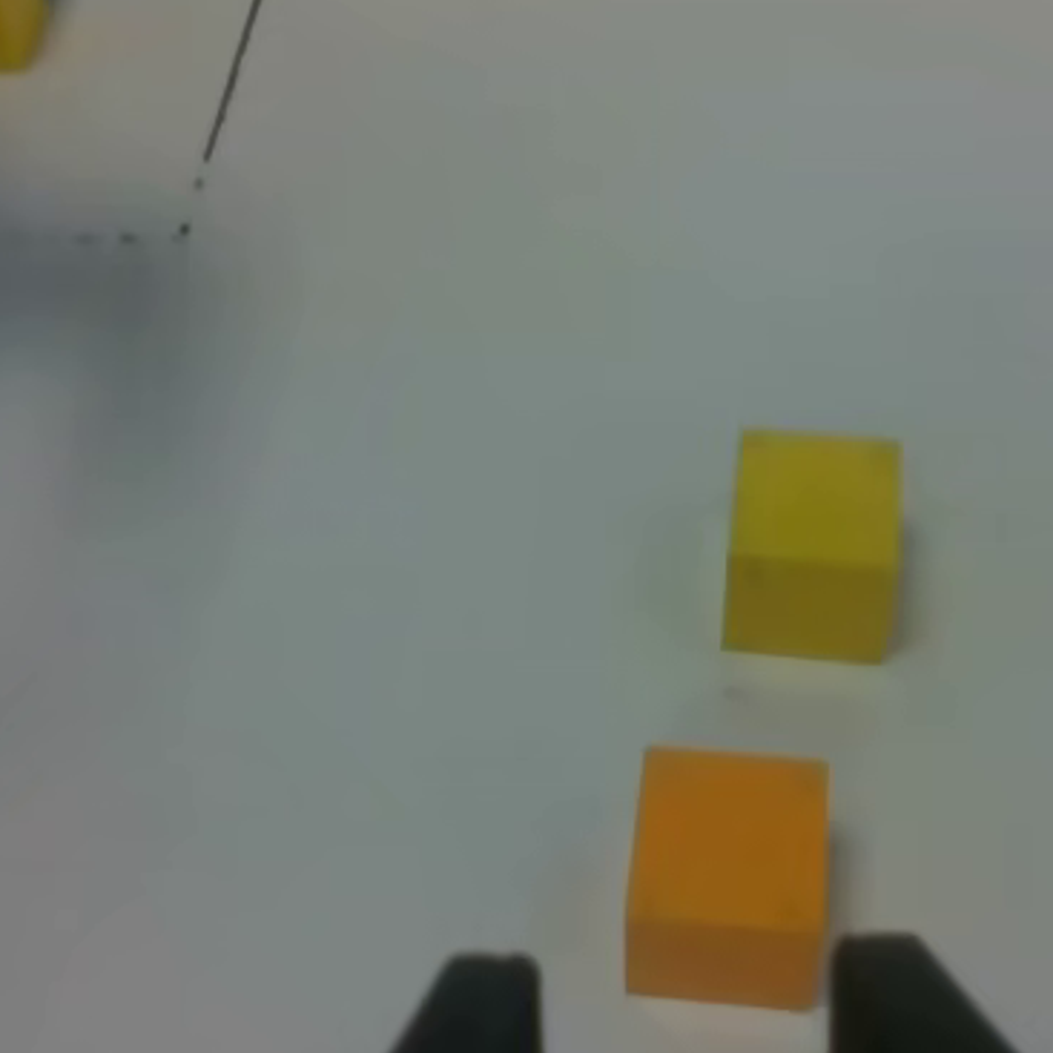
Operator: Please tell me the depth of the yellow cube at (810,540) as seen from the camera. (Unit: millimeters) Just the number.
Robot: 414
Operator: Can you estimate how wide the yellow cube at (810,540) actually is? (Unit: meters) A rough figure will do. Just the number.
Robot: 0.04
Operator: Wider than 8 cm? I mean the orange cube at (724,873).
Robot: nope
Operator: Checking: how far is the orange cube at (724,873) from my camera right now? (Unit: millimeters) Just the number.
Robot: 363
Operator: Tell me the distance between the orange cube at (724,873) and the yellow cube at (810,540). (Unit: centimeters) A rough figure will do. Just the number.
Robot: 9
